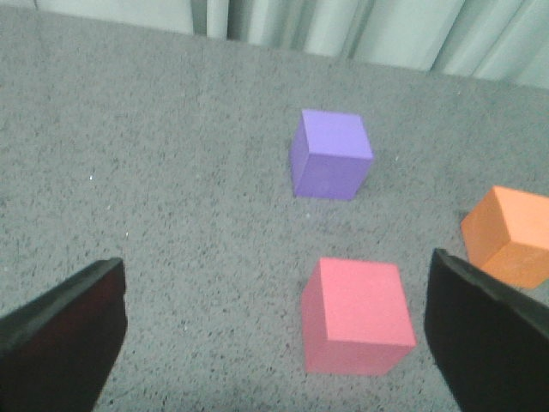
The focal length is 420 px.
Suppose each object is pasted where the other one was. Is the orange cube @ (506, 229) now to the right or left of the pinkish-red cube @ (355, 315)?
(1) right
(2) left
2
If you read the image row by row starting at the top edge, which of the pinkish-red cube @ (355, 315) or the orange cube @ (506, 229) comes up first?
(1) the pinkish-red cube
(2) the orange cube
2
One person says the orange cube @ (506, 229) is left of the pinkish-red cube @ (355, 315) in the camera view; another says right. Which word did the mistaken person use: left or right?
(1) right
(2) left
2
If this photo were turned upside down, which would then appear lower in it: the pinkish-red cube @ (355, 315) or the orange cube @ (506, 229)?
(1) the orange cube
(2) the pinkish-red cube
1
